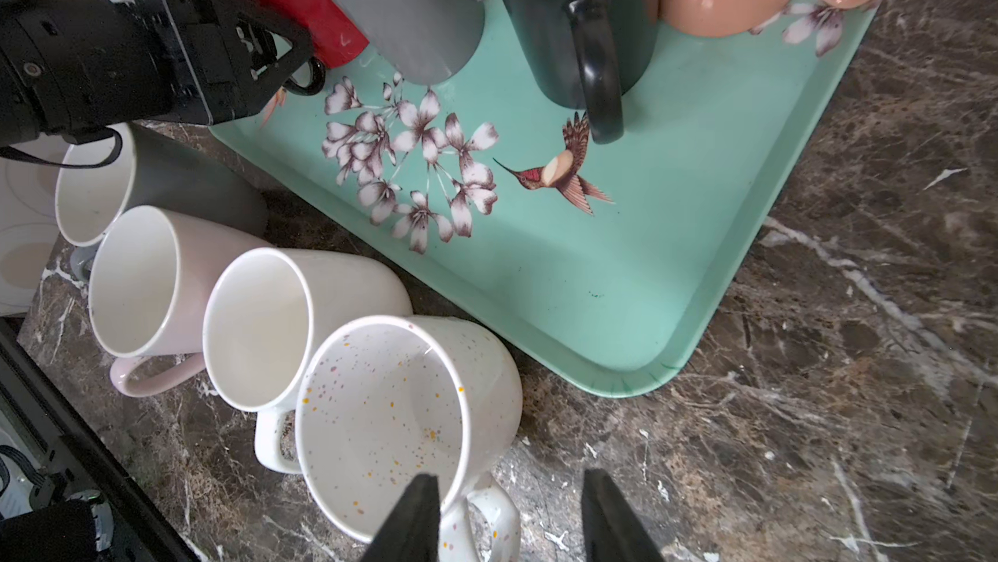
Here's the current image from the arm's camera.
Would the gripper have to move left or right to meet the tray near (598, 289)? right
whats the distance gripper tips -> the white mug near (285, 296)
(Unit: cm) Digits only. 22.5
